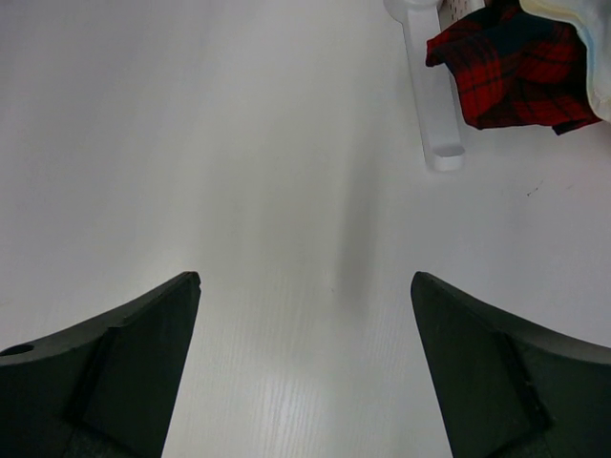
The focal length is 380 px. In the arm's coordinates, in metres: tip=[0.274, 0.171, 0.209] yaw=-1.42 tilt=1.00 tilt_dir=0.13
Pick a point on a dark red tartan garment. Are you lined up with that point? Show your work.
Dark red tartan garment: pixel (516, 67)
Going straight down, the gripper lands at: (302, 281)
Error right in the image: about 0.140 m
Error up in the image: about 0.137 m
Image right, in the arm's axes = (cos(yaw), sin(yaw)) = (cos(-1.42), sin(-1.42)) = (0.150, -0.989)
Image up, in the arm's axes = (-sin(yaw), cos(yaw)) = (0.989, 0.150)
Move = error right * image right + error up * image up = 0.140 * (0.150, -0.989) + 0.137 * (0.989, 0.150) = (0.156, -0.118) m
Goal = tip + move = (0.274, 0.171) + (0.156, -0.118) = (0.430, 0.053) m
Distance to move = sqrt(0.156^2 + (-0.118)^2) = 0.196 m
Lined up (within 0.02 m)? 0.196 >= 0.02, so no
